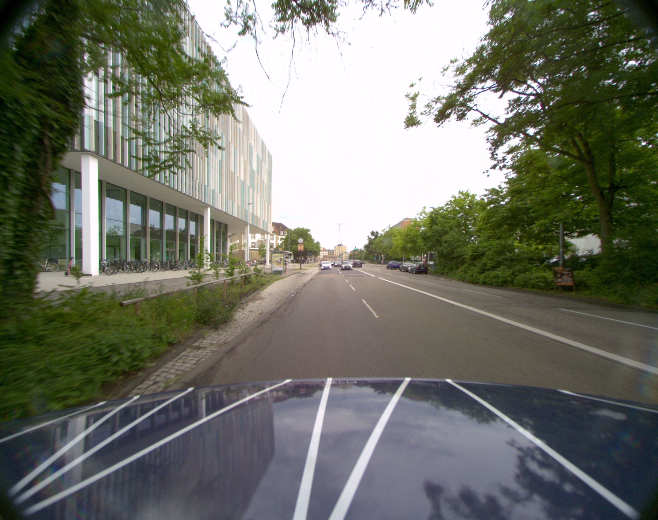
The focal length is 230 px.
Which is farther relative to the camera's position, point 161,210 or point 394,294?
point 161,210

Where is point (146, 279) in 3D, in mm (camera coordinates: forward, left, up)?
(15761, 12521, -1152)

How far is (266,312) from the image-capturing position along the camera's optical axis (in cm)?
769

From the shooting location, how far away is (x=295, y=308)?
27.1 feet

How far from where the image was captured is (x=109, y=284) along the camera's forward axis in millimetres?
12721

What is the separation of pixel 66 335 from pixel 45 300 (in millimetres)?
833

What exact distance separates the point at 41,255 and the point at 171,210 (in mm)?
34699

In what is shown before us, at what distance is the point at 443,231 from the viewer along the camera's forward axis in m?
26.2

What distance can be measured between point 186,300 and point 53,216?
238 ft

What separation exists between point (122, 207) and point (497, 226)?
120 ft

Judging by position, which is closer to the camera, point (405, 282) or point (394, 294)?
point (394, 294)

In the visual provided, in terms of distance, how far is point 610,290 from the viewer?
936 cm

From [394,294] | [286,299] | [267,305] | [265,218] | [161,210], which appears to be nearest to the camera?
[267,305]

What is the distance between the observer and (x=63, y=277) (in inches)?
160

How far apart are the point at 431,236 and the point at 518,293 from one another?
14.8 meters

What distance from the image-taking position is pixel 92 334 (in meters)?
3.62

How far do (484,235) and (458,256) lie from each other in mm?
4130

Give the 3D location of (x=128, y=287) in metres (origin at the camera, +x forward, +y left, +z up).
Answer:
(12.08, 10.56, -1.29)

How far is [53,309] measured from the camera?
142 inches

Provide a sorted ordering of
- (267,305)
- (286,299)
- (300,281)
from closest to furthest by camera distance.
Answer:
(267,305)
(286,299)
(300,281)

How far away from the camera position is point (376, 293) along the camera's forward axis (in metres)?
11.7

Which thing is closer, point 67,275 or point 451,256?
point 67,275

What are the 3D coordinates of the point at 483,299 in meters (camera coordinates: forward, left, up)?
(9.85, -6.53, -1.58)
